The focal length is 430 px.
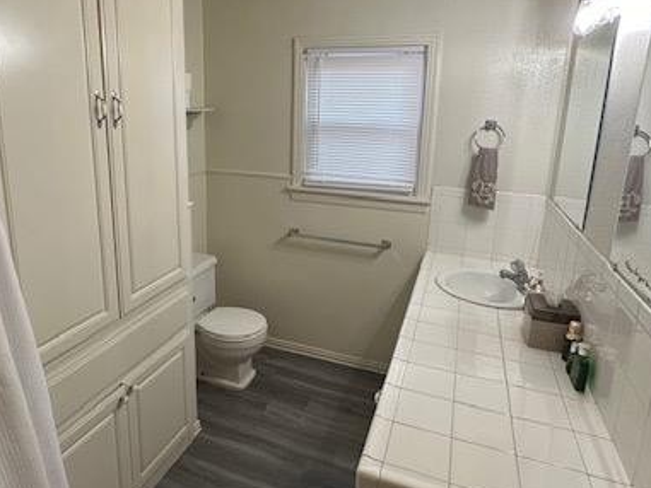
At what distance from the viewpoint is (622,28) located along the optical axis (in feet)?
4.69

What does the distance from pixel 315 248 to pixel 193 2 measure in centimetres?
166

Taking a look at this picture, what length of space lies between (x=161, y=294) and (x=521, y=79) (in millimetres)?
1967

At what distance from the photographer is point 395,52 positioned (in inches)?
89.2

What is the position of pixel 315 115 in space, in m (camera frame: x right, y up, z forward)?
(-0.07, 0.77, 2.48)

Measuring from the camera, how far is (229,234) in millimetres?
2856

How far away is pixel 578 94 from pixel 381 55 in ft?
3.14

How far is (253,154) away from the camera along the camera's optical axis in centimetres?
264

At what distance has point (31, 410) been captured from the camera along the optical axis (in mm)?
970

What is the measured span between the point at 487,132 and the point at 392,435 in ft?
5.42

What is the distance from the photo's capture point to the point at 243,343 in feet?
7.71

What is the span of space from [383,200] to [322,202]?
37 cm

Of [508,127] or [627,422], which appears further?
[508,127]

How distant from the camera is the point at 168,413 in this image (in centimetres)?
189

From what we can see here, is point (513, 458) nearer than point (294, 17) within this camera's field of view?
Yes

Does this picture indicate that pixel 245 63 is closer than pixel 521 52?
No

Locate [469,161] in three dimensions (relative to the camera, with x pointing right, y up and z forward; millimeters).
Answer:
(750, 456, 2324)

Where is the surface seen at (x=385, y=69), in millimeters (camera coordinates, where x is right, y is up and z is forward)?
(320, 974, 2314)

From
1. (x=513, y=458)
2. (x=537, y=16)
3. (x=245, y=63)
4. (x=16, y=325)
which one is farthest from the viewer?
(x=245, y=63)

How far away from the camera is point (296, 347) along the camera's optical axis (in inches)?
115

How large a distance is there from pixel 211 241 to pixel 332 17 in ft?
5.28

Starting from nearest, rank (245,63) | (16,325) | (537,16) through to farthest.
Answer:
(16,325)
(537,16)
(245,63)

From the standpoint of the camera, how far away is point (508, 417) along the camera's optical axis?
1306 mm
